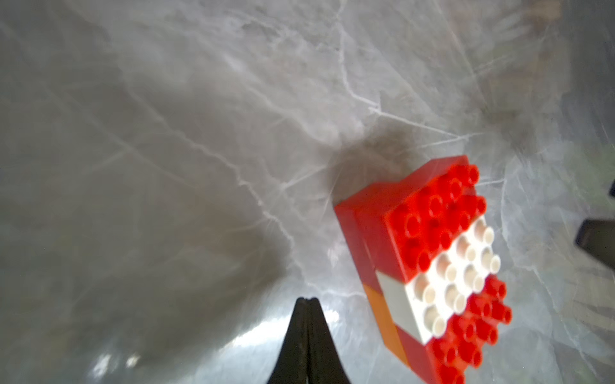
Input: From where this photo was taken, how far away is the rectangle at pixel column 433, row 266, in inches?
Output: approximately 4.0 in
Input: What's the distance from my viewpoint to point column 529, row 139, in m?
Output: approximately 0.210 m
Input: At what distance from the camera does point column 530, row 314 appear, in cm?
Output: approximately 21.6 cm
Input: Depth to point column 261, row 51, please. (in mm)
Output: approximately 106 mm
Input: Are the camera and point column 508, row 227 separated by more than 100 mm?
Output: yep
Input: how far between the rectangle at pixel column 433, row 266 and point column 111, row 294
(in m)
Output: approximately 0.137 m
